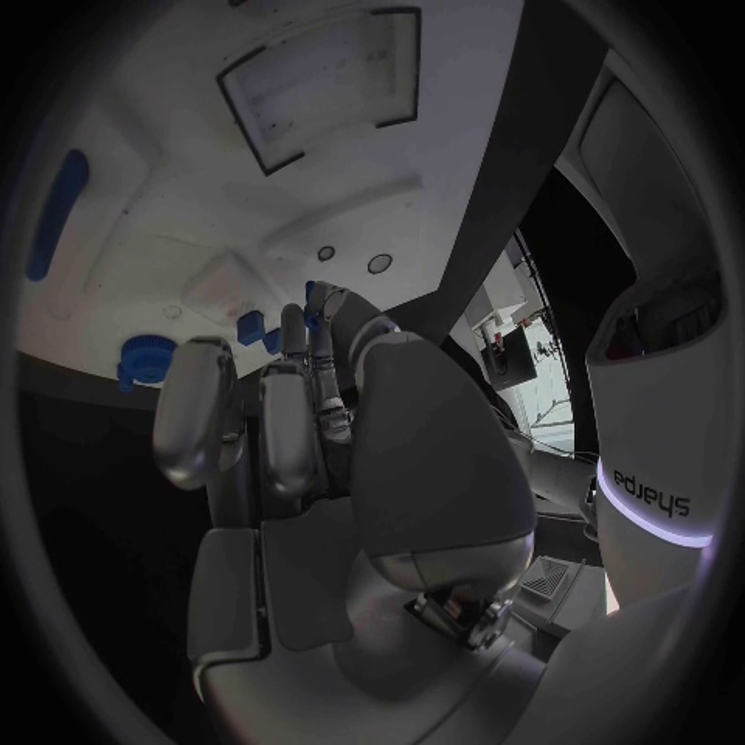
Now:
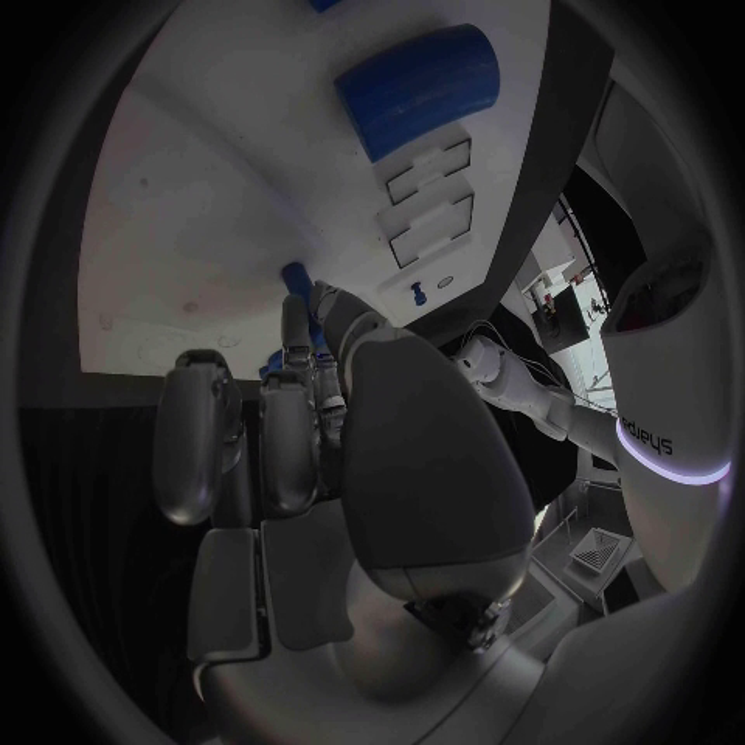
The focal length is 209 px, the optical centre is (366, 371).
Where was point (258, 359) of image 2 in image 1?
[110, 348]
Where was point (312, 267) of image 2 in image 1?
[107, 160]
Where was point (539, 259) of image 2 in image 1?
[491, 297]
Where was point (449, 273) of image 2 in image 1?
[387, 249]
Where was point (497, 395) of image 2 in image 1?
hidden
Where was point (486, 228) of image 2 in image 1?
[450, 180]
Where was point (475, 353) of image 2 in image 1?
hidden
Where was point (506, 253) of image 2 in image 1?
[471, 249]
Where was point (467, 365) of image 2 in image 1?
hidden
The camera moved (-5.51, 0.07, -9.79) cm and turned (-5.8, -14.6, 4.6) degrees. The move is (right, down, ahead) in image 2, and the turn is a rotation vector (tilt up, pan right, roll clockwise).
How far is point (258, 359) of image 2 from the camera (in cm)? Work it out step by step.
In image 1: (110, 348)
Lens distortion: too large to triangulate
Depth by eye ≈ 24.7 cm
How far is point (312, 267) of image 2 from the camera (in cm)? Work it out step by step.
In image 1: (107, 160)
Lens distortion: too large to triangulate
Depth by eye ≈ 13.8 cm
